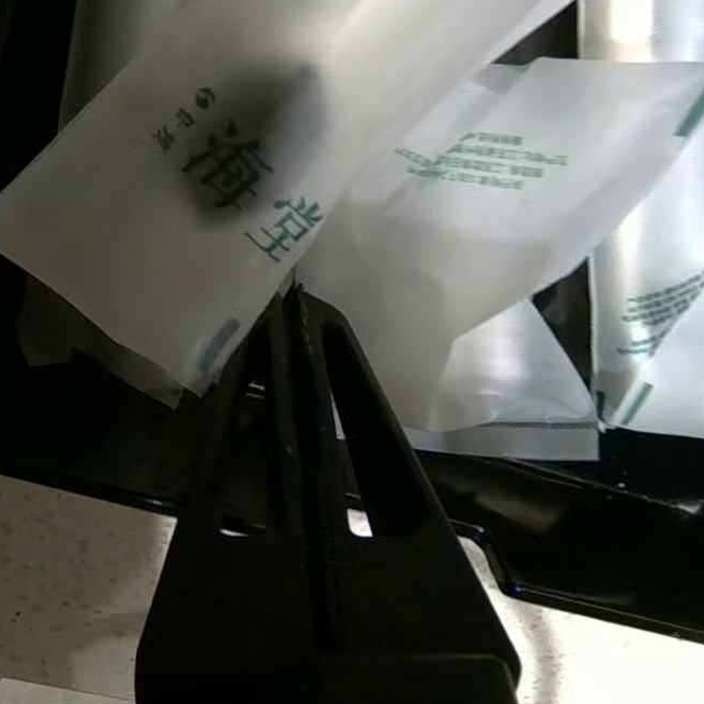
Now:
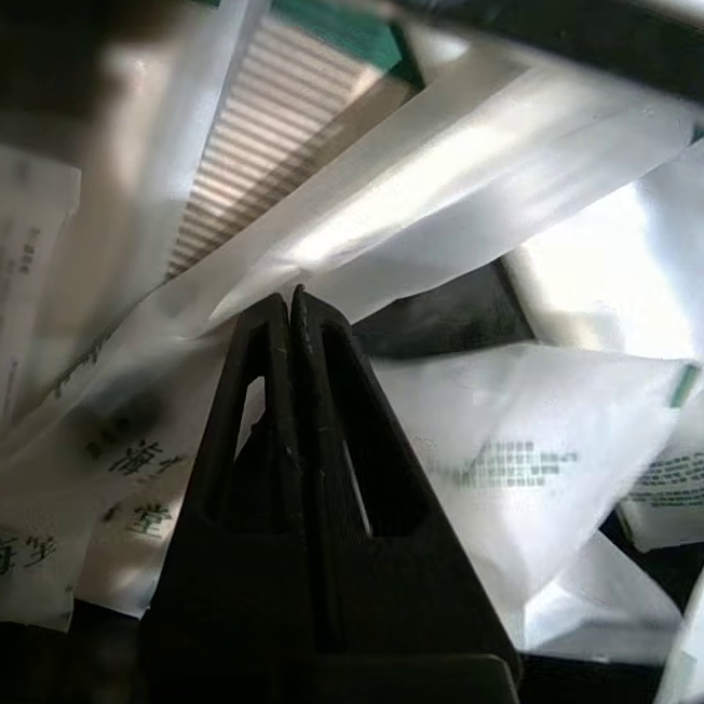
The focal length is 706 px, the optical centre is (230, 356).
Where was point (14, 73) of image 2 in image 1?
out of view
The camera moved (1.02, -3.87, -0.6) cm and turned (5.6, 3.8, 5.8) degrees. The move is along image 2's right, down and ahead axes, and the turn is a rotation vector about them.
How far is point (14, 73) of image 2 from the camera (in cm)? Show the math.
In image 1: out of view, so can't triangulate
Depth ≈ 10.9 cm
